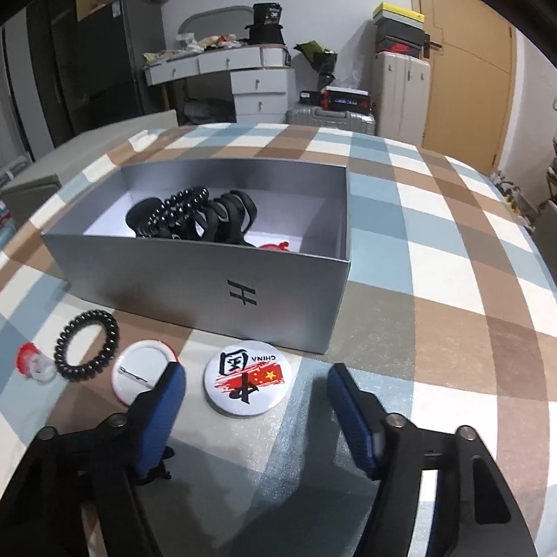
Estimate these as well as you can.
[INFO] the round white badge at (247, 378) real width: 43 mm
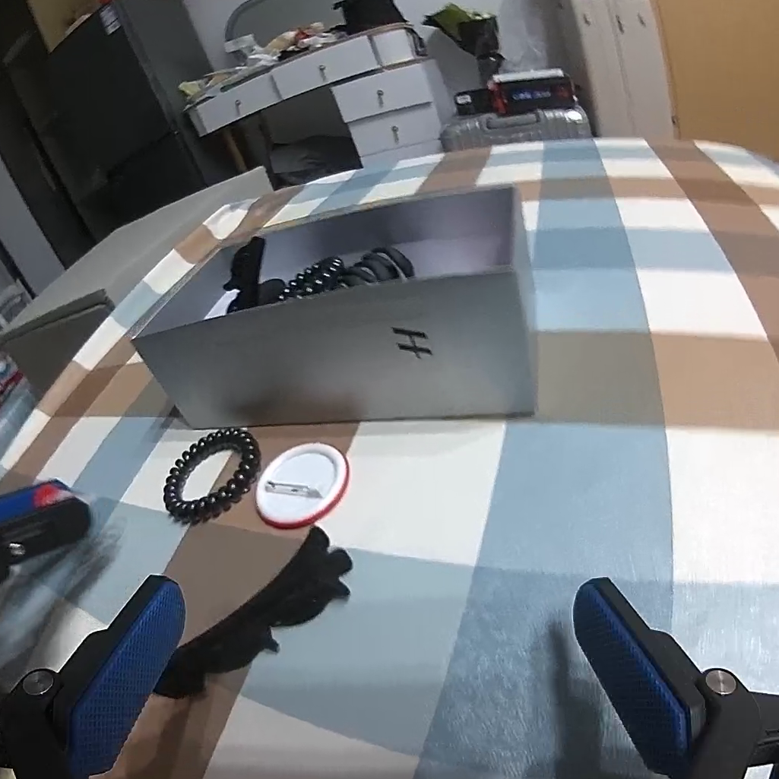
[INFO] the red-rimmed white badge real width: 42 mm
